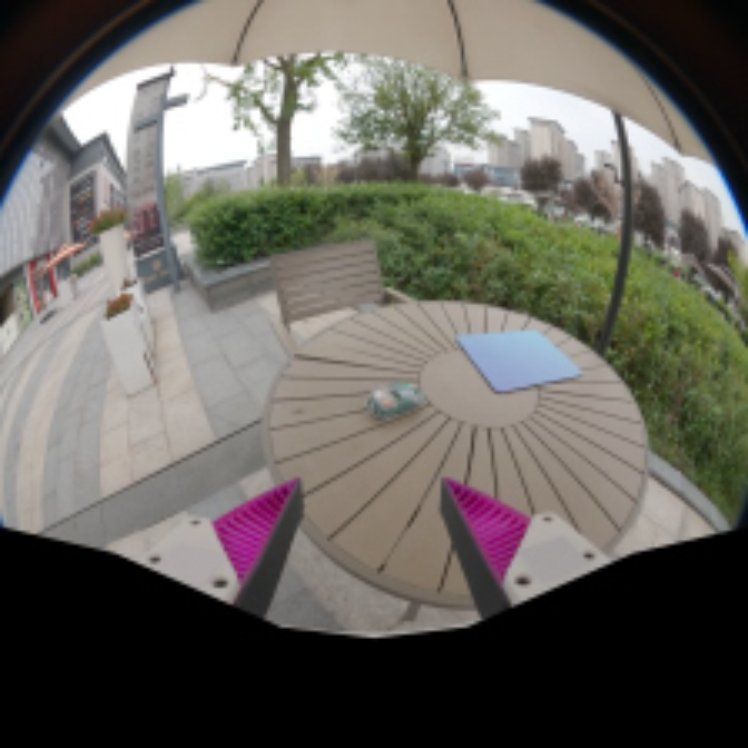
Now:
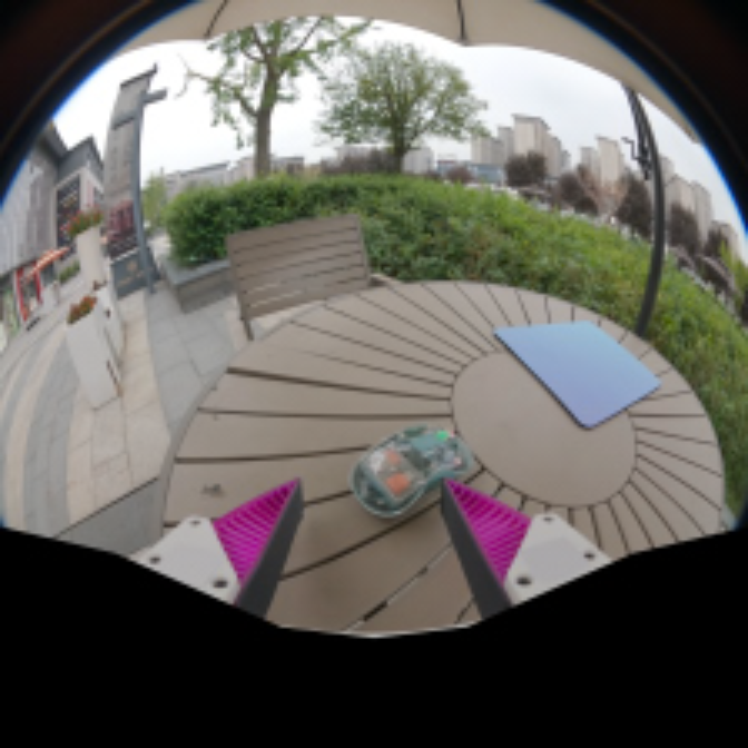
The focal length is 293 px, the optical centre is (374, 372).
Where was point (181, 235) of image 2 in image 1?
[209, 239]
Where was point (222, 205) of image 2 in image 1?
[248, 212]
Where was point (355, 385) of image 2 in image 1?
[370, 366]
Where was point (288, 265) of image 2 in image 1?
[320, 281]
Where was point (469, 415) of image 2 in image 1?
[428, 382]
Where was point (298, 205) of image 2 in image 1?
[319, 213]
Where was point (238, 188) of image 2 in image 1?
[263, 197]
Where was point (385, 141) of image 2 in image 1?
[402, 149]
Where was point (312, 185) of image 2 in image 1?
[332, 194]
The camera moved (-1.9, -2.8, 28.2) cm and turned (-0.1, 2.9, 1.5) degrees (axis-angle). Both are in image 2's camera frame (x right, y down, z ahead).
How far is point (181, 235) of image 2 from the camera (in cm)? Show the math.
Match in image 1: (209, 239)
Lens distortion: too large to triangulate
Depth by eye ≈ 236.9 cm
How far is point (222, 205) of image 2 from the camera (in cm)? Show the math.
Match in image 1: (248, 212)
Lens distortion: too large to triangulate
Depth by eye ≈ 238.9 cm
